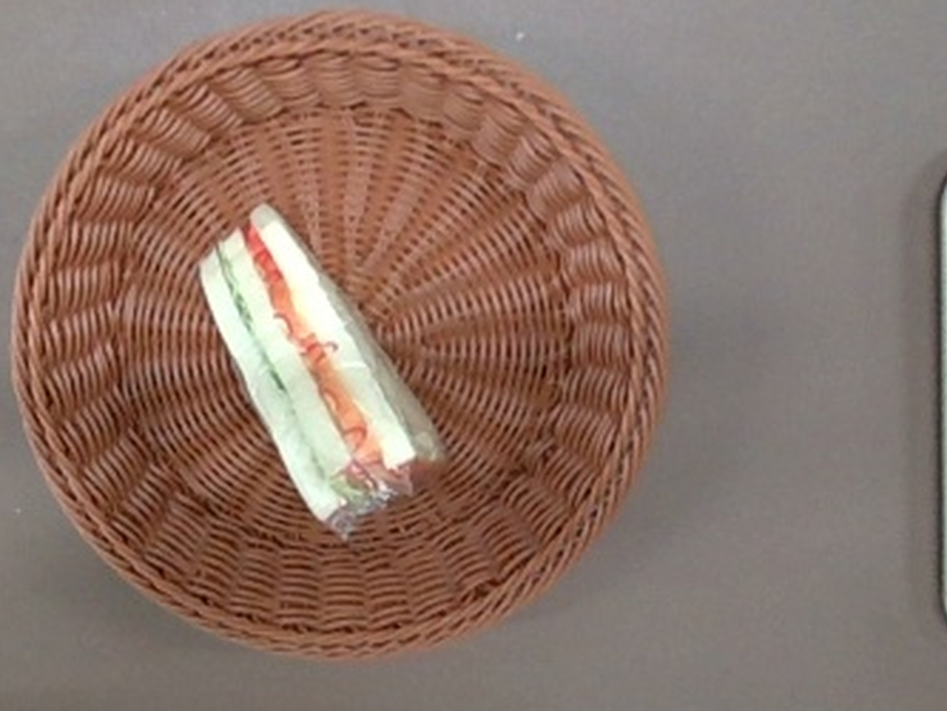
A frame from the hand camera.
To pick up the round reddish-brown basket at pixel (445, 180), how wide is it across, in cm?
28.9 centimetres
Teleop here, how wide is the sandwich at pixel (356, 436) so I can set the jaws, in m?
0.055 metres
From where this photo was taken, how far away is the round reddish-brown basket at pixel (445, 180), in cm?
51.3 centimetres
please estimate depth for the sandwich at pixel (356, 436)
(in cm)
43.3 centimetres
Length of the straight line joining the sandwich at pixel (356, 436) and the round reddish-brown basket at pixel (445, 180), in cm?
14.7 centimetres
